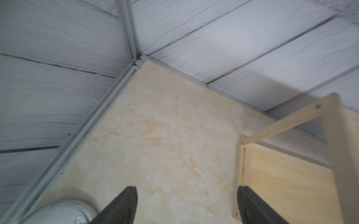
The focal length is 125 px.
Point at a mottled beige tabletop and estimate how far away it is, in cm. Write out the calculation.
Location: (165, 135)
Edges: (93, 132), (232, 197)
Apparent size = √((232 − 93)² + (197 − 132)²) = 153 px
True size ≈ 37.6 cm
Distance = focal length × true size ÷ apparent size = 125 × 37.6 ÷ 153 = 30.7 cm
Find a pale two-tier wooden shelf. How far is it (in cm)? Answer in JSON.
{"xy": [281, 184], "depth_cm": 31.7}
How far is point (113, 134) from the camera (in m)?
0.317
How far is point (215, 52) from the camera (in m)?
0.315
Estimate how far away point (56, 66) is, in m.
0.260
